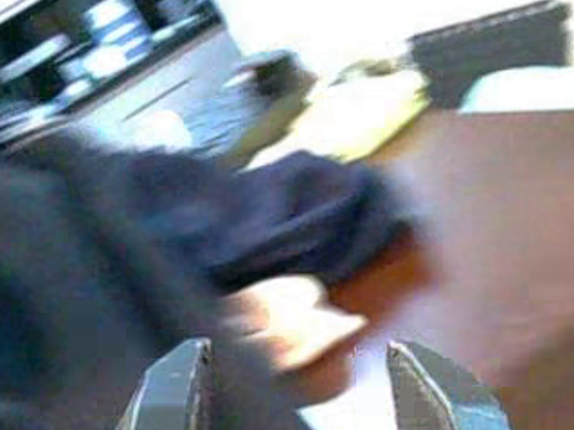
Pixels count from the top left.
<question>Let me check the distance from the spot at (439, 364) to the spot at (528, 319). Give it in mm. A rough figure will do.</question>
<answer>Approx. 180 mm</answer>
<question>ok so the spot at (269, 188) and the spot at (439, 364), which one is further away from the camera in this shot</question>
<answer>The spot at (269, 188)</answer>
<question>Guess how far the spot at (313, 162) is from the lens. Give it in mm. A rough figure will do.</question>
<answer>Approx. 416 mm</answer>
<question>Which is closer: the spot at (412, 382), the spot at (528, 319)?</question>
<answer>The spot at (412, 382)</answer>
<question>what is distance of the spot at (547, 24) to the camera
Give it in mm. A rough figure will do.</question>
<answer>Approx. 1113 mm</answer>
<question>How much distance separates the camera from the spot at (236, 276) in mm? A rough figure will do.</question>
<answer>Approx. 369 mm</answer>
